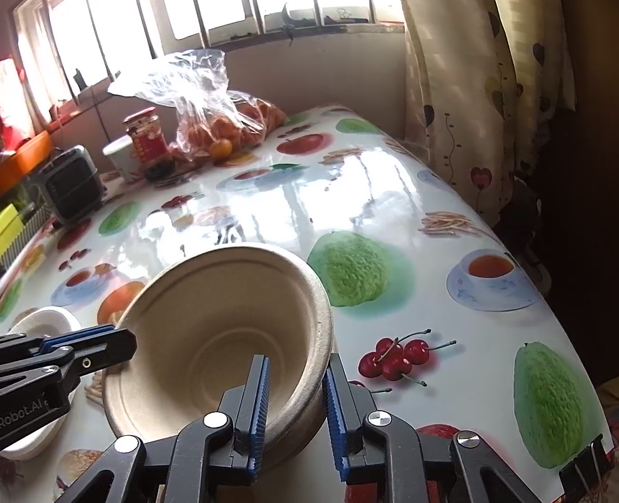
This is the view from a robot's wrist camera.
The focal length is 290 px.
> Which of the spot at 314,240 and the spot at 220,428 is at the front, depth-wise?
The spot at 220,428.
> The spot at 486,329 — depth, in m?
Around 0.176 m.
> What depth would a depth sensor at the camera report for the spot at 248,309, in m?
Around 0.175 m.
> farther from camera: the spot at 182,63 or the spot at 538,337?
The spot at 182,63.
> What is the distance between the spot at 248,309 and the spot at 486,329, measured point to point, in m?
Around 0.165 m.
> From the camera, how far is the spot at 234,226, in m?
Around 0.321 m.
